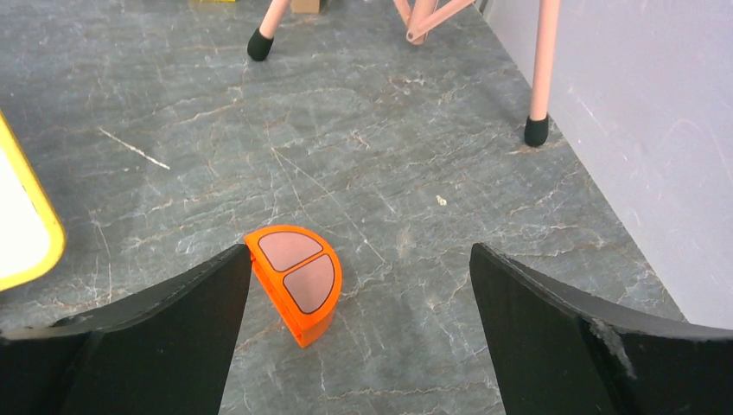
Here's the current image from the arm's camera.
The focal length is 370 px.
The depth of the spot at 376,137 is 31.5 cm.
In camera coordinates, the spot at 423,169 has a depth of 30.1 cm.
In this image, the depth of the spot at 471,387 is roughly 20.7 cm.
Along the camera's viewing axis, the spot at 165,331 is 8.5 cm out.
